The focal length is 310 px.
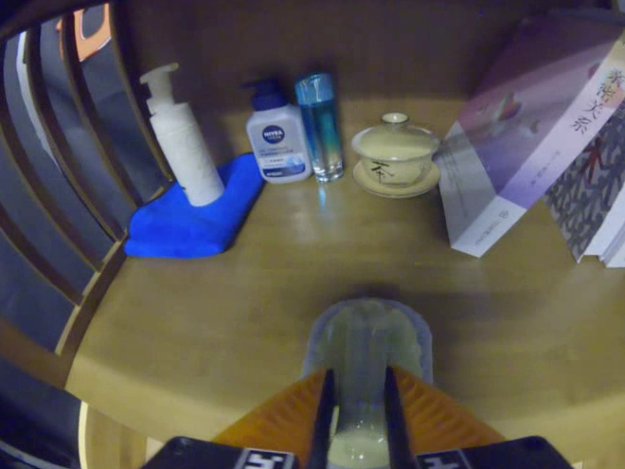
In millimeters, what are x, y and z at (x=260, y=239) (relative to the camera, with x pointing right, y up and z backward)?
(-47, -5, -274)

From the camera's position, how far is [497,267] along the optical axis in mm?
196

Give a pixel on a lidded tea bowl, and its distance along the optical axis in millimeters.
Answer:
(397, 153), 238 millimeters

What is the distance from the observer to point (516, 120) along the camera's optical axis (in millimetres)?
159

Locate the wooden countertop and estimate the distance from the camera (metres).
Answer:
(203, 332), 0.208 metres

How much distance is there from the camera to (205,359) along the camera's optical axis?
0.190 meters

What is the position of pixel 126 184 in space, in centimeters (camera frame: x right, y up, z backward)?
(-21.7, 6.8, -29.7)

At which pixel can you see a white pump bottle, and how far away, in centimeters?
(182,138), 26.5 centimeters

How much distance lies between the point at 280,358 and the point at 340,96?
27.1 cm

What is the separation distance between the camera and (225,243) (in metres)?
0.272

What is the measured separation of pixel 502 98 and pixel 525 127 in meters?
0.059

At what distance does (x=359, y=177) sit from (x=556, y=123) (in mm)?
196

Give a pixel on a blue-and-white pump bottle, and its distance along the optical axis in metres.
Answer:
(276, 138), 0.289 metres

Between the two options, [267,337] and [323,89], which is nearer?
[267,337]

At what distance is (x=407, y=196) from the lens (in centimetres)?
26.9

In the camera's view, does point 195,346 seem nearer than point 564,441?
No

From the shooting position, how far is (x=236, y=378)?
0.574ft

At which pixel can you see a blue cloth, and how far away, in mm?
[193,218], 285 mm

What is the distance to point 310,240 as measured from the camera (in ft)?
0.855

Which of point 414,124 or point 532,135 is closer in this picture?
point 532,135

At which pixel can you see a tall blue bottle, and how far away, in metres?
(320, 125), 0.272 metres

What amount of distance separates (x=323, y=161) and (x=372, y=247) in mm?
125

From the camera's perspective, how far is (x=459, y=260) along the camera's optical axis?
210 mm
